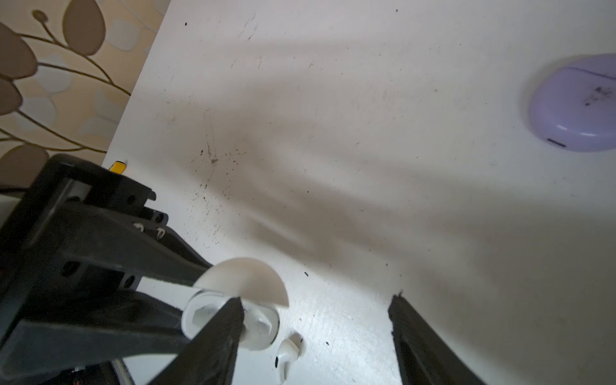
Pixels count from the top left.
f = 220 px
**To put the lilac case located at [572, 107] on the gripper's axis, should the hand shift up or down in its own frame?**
up

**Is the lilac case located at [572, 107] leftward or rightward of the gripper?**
right

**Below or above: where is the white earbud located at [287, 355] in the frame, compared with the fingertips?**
below

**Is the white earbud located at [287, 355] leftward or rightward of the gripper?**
left

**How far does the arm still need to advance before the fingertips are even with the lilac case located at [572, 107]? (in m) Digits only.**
0.057

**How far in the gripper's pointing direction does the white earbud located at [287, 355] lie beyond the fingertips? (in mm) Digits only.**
33

